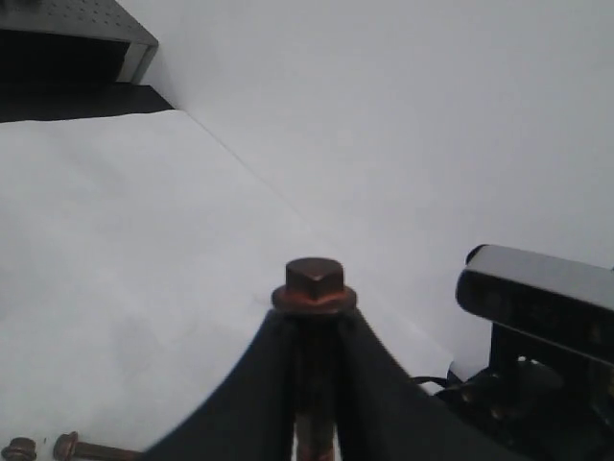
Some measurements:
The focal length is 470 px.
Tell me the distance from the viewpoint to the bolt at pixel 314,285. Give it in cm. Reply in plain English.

The bolt at pixel 314,285 lies at roughly 10.8 cm from the camera.

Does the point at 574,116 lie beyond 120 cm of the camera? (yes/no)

No

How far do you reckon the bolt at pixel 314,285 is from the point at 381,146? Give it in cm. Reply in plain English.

Going straight from the bolt at pixel 314,285 to the point at 381,146 covers 56.5 cm.

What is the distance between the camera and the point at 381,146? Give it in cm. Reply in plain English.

From where the picture was taken, the point at 381,146 is about 65.4 cm away.

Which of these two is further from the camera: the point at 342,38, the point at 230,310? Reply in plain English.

From the camera's viewpoint, the farther of the point at 342,38 and the point at 230,310 is the point at 342,38.

